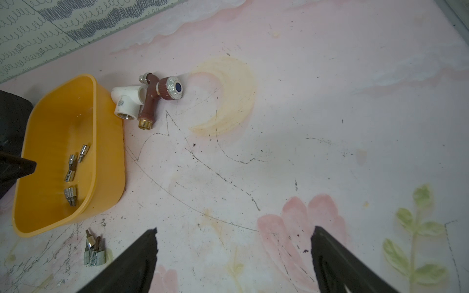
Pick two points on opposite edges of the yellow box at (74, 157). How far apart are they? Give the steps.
Physical span ~ 23.7 cm
Opposite edges: (64, 224), (87, 74)
Apparent span = sqrt((87 - 64)**2 + (224 - 74)**2) = 152 px
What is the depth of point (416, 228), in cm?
17.6
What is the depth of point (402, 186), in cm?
18.9
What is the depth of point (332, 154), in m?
0.22
